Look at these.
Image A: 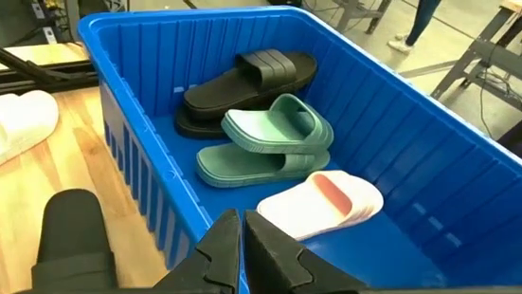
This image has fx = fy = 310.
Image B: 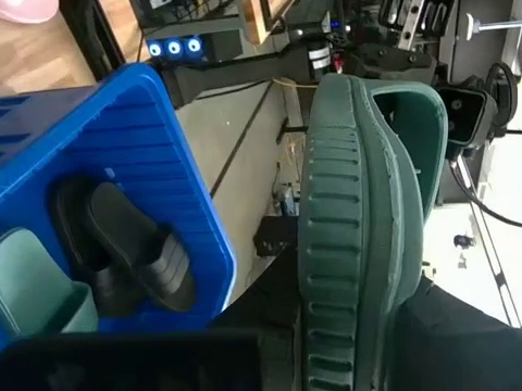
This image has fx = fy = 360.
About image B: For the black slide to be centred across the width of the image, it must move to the right.
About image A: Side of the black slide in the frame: left.
